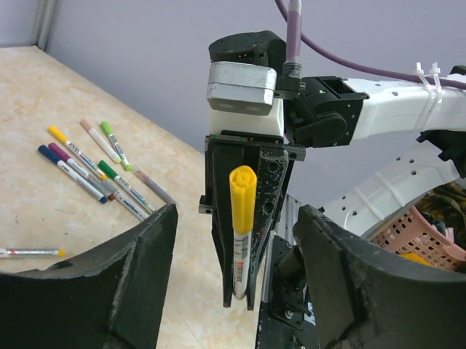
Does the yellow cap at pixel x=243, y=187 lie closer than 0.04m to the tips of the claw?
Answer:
Yes
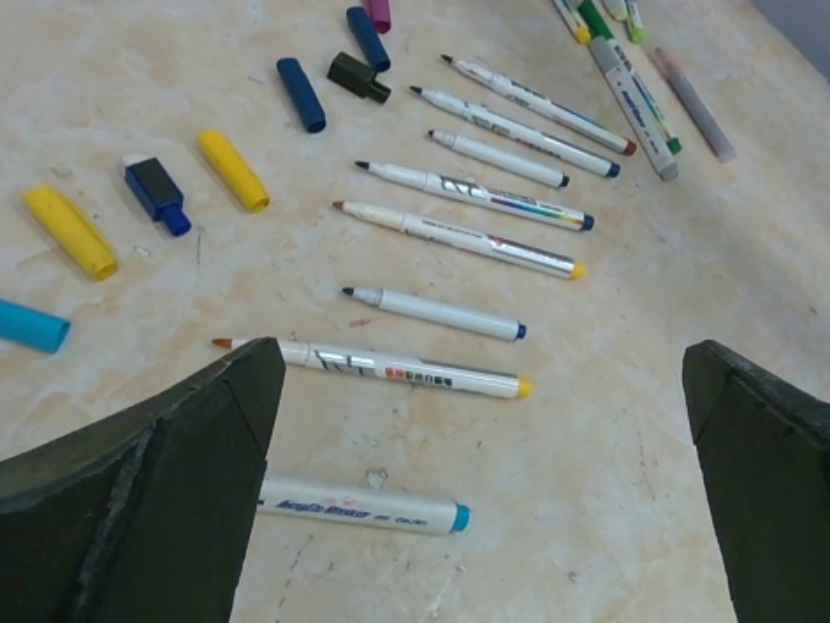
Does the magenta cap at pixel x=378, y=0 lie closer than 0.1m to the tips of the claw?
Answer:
No
